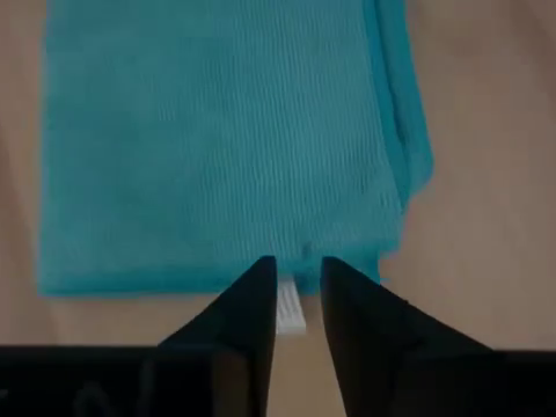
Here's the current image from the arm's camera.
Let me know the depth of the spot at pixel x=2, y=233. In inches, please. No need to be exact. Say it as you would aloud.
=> six inches
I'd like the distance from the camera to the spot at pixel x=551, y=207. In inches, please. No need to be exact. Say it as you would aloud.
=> six inches
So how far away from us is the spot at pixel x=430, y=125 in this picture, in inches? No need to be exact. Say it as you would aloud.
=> six inches
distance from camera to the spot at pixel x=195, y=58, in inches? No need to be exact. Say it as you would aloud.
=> six inches
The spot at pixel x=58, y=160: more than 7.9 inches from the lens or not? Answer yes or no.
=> no
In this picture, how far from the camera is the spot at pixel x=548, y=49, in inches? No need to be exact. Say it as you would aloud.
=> six inches
